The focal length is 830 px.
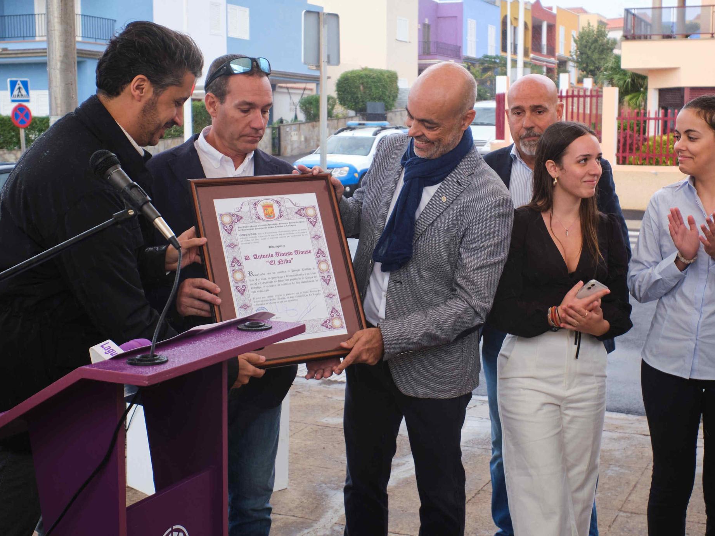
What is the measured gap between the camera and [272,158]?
382 centimetres

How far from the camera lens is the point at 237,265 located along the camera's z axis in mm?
3188

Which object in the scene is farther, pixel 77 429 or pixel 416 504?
pixel 416 504

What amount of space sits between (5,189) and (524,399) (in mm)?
2094

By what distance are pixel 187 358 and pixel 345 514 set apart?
2171 mm

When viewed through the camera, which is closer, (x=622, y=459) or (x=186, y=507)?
(x=186, y=507)

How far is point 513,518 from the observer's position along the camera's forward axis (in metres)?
3.41

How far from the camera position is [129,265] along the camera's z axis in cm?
255

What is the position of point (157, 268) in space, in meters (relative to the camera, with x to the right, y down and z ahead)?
(-0.74, 0.00, 3.05)

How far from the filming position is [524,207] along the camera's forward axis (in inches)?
140

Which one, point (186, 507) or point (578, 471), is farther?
point (578, 471)

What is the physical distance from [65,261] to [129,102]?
599mm

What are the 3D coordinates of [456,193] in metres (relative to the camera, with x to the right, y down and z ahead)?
(0.40, -0.30, 3.37)

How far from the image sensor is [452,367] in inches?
134

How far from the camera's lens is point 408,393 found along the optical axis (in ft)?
11.1

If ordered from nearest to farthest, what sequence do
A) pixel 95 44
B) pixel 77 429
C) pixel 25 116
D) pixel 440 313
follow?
1. pixel 77 429
2. pixel 440 313
3. pixel 25 116
4. pixel 95 44

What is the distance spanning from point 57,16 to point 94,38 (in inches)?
1021

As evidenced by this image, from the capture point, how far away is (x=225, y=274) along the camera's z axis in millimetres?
3154

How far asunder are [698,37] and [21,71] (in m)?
25.0

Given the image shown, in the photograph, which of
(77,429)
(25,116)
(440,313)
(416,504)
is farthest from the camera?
(25,116)

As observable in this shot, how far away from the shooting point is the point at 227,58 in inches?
142

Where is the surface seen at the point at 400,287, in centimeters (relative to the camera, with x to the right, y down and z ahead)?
(18, 8, 341)

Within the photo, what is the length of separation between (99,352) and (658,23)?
23712mm
